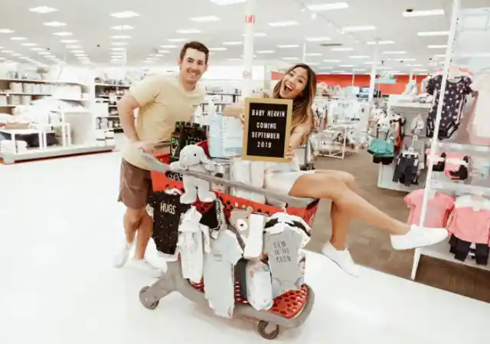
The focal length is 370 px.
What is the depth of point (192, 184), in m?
1.952
